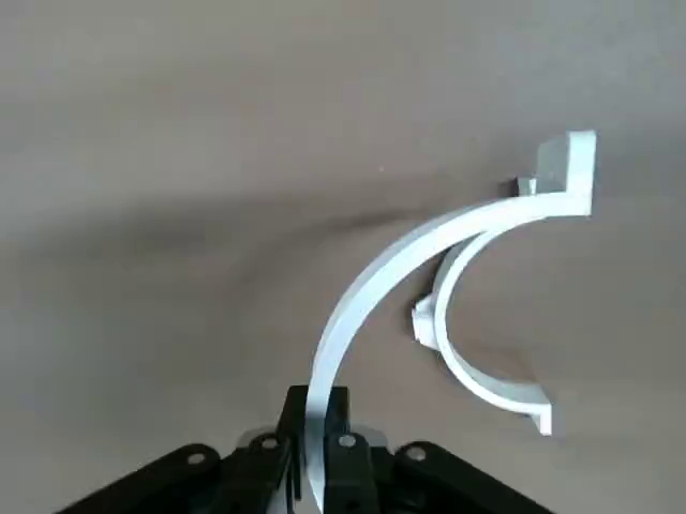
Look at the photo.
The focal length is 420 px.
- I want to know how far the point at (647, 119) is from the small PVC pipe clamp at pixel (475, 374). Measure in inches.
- 6.5 inches
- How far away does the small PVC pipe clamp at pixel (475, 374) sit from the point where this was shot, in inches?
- 9.5 inches
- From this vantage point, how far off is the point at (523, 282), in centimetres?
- 24.0 centimetres
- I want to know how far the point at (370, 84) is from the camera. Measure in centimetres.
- 22.0 centimetres
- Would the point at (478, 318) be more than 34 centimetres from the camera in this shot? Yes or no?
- no
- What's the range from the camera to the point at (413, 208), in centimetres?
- 23.4 centimetres
